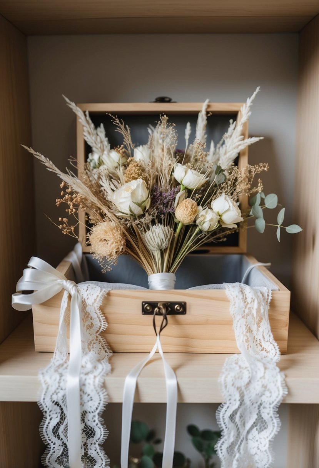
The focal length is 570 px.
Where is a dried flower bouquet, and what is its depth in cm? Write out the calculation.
Pixel: (161, 191)
Opposite edges: (56, 201), (275, 195)
Span in pixels = sqrt((275 - 56)^2 + (201 - 195)^2) = 219 px
Physical span ≈ 29.7 cm
Distance = focal length * physical span / span in pixels = 570 * 29.7 / 219 = 77.3 cm
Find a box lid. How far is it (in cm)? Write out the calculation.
Pixel: (141, 136)
Opposite edges: (78, 104), (246, 196)
Span in pixels = sqrt((246 - 78)^2 + (196 - 104)^2) = 192 px
Physical span ≈ 29.9 cm
Distance = focal length * physical span / span in pixels = 570 * 29.9 / 192 = 88.8 cm
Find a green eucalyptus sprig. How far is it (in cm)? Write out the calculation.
Pixel: (271, 206)
Opposite edges: (251, 197), (294, 233)
Span in pixels = sqrt((294 - 251)^2 + (233 - 197)^2) = 56 px
Physical span ≈ 7.8 cm
Distance = focal length * physical span / span in pixels = 570 * 7.8 / 56 = 79.4 cm
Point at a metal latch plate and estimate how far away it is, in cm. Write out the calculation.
Pixel: (169, 306)
Opposite edges: (141, 308), (186, 308)
Span in pixels = 186 - 141 = 45 px
Physical span ≈ 5.4 cm
Distance = focal length * physical span / span in pixels = 570 * 5.4 / 45 = 68.4 cm
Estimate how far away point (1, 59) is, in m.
0.80
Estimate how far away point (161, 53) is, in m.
0.92
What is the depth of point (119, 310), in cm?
71.3
